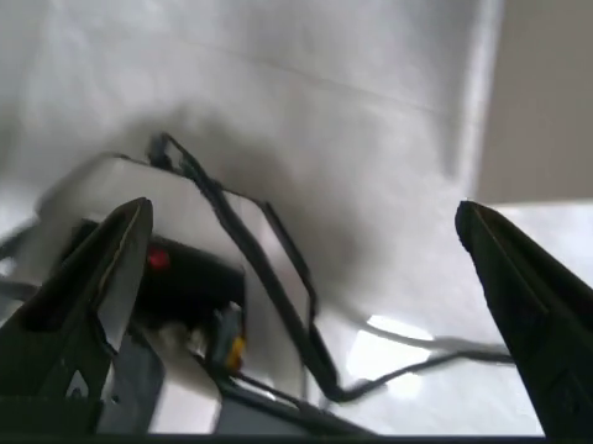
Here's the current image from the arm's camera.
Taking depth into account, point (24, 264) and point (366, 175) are 22.0 inches apart.
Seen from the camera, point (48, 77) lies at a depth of 32.4 inches.
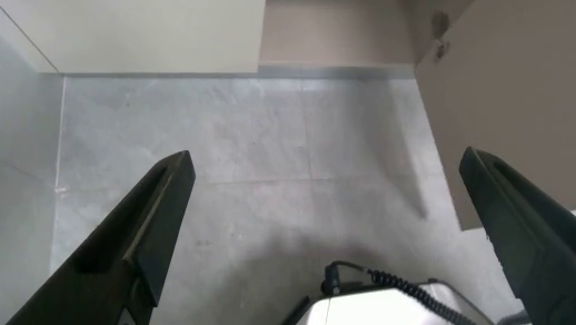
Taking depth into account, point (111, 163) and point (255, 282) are 15.9 inches apart.
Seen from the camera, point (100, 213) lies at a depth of 29.6 inches.
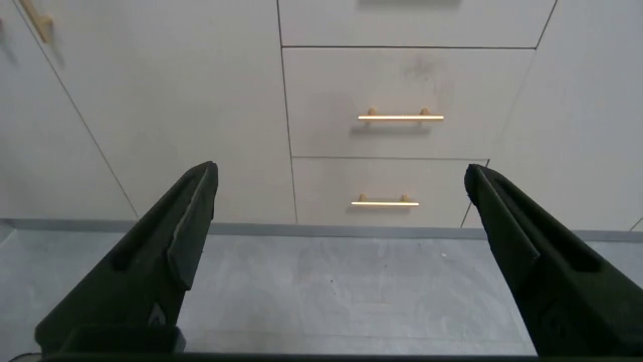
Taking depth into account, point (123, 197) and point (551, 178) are 39.8 inches apart.
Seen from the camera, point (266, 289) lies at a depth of 30.3 inches.
